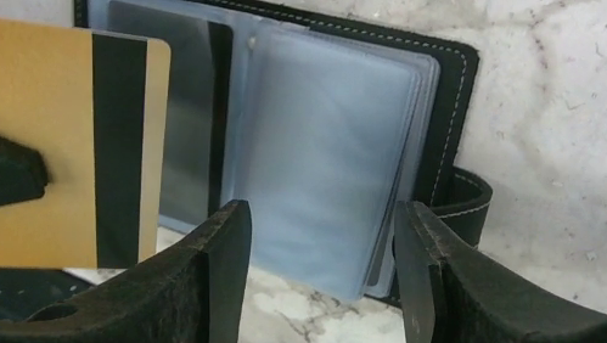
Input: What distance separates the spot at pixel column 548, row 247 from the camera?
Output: 17.9 cm
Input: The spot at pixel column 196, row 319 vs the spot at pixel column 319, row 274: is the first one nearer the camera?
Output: yes
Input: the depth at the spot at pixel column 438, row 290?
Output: 9.0 cm
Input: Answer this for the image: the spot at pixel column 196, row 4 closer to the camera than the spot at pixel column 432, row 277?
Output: no
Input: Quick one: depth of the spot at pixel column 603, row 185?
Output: 16.4 cm
